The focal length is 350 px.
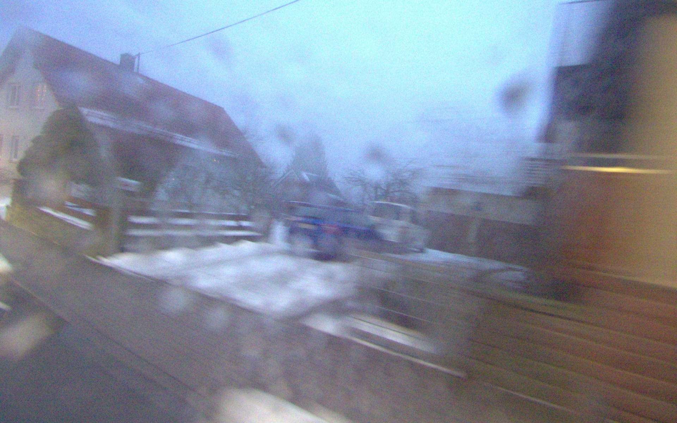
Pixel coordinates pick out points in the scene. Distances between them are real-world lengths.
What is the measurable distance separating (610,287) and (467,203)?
61.3 inches

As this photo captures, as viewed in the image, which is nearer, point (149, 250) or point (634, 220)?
point (634, 220)

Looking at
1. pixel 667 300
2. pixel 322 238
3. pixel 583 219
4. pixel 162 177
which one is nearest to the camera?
pixel 667 300

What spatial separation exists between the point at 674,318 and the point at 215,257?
7339 millimetres

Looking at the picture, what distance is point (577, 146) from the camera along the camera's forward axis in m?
3.17

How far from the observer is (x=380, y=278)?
4997 mm

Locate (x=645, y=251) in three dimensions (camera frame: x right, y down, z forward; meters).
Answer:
(2.47, 0.23, 2.82)

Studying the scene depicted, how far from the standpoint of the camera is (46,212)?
26.2 feet

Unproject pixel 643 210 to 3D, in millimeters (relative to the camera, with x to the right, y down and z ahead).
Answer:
(2519, -86, 2891)

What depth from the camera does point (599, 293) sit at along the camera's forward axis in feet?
9.75

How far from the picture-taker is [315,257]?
9275mm

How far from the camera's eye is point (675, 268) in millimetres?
2727

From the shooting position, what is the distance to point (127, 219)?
668 centimetres

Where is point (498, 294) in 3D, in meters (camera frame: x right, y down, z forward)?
(1.57, 0.70, 3.46)

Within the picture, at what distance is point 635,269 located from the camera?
2861mm

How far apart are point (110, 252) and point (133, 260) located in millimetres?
439

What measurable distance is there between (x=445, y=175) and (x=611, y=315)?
221 centimetres

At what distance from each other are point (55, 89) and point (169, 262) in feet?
51.9

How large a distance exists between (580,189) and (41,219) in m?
10.4

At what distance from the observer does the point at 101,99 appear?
18.7 m

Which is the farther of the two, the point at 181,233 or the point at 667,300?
the point at 181,233

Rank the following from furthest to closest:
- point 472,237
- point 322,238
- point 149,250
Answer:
1. point 322,238
2. point 149,250
3. point 472,237

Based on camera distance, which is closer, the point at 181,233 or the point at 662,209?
the point at 662,209
